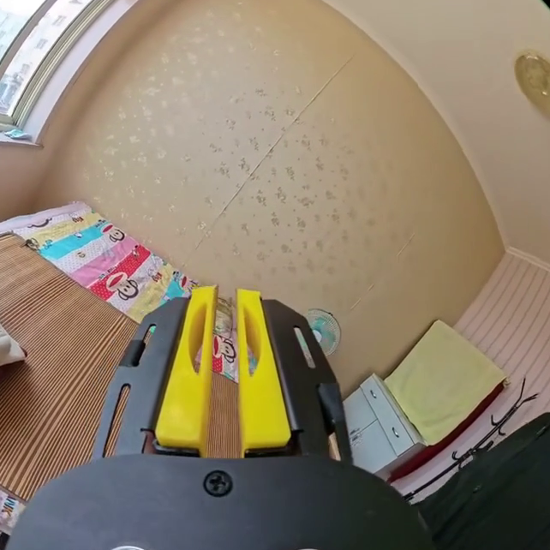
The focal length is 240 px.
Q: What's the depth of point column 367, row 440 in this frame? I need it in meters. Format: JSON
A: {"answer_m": 2.048}
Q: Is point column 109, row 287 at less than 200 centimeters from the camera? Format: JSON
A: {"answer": true}
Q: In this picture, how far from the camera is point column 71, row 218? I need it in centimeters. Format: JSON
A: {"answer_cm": 133.8}
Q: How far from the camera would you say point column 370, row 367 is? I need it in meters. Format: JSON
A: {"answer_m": 2.634}
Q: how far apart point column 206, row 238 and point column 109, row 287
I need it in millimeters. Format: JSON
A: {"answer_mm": 925}
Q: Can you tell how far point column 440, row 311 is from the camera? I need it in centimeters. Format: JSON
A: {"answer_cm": 257.4}
